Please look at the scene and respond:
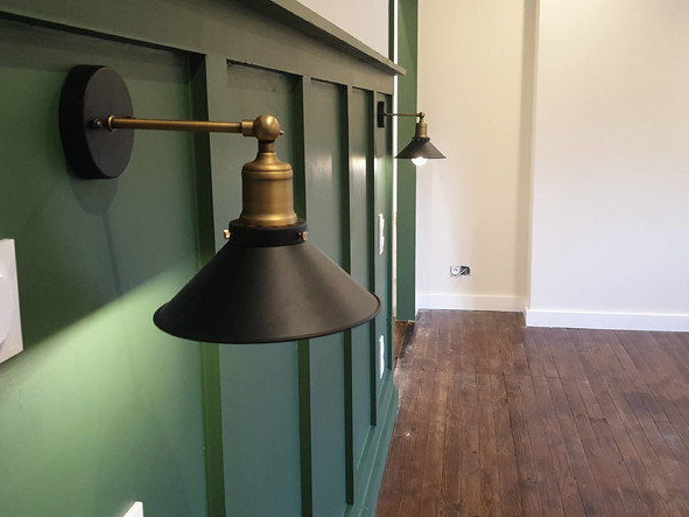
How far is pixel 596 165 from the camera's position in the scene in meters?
4.79

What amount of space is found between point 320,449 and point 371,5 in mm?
1729

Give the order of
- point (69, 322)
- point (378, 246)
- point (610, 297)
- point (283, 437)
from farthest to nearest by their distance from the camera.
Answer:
point (610, 297), point (378, 246), point (283, 437), point (69, 322)

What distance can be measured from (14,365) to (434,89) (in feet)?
15.9

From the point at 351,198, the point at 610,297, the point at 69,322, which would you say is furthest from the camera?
the point at 610,297

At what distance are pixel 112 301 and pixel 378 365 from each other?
231 centimetres

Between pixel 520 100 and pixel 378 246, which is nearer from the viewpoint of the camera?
pixel 378 246

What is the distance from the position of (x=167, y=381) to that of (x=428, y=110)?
4.54 meters

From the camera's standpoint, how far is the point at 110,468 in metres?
0.82

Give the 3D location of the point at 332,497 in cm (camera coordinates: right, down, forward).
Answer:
(-3, 70, 208)

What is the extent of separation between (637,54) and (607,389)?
222 cm

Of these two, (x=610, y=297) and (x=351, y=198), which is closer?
(x=351, y=198)

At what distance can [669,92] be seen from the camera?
4.61m

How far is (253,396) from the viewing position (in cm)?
134

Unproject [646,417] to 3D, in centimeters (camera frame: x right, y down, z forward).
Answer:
(150, 79, 352)

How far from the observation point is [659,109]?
4.64m

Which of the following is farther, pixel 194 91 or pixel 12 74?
pixel 194 91

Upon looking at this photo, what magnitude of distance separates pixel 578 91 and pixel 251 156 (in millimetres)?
3947

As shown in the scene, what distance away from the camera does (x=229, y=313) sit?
59 centimetres

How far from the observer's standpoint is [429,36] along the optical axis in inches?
202

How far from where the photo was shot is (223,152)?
1136 millimetres

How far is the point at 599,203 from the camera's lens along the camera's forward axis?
4827 mm

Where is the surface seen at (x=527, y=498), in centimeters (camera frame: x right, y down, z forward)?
(72, 94, 280)
